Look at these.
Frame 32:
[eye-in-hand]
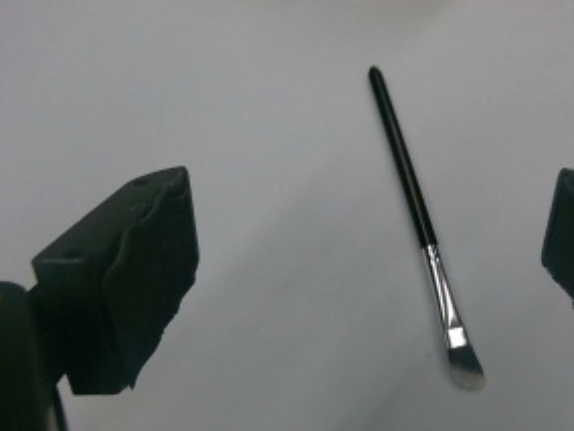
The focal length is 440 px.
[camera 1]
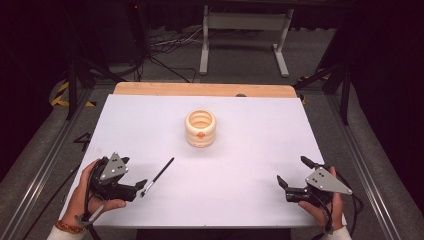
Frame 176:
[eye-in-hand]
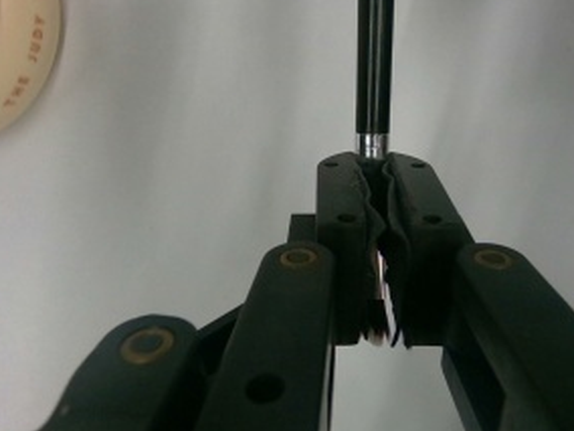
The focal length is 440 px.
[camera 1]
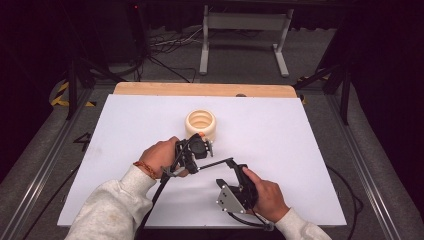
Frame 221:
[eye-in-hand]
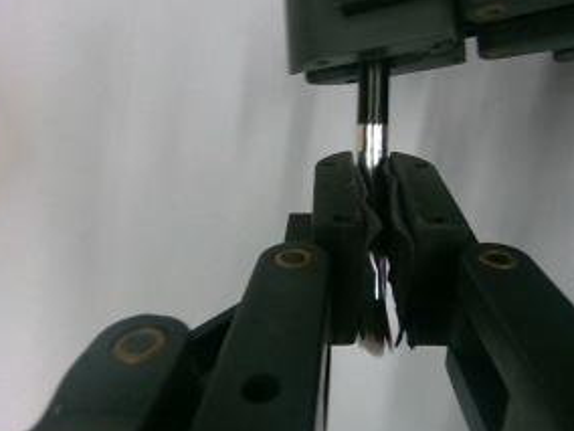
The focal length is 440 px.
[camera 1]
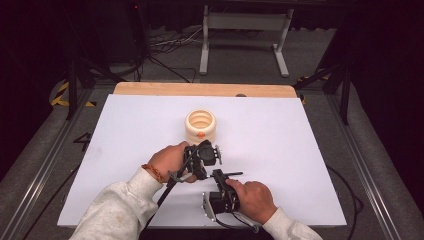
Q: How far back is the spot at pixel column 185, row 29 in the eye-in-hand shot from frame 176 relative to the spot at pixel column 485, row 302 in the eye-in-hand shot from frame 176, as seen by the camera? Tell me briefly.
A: Around 102 millimetres, I think.
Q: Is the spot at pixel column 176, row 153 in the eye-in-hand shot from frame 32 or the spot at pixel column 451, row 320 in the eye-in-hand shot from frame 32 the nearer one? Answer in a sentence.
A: The spot at pixel column 451, row 320 in the eye-in-hand shot from frame 32 is nearer the lens.
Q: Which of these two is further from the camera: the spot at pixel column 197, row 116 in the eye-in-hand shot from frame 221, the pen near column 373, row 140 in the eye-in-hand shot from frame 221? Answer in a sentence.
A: The spot at pixel column 197, row 116 in the eye-in-hand shot from frame 221 is further.
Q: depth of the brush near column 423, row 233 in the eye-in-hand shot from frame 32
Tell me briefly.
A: It's roughly 183 millimetres from the lens.
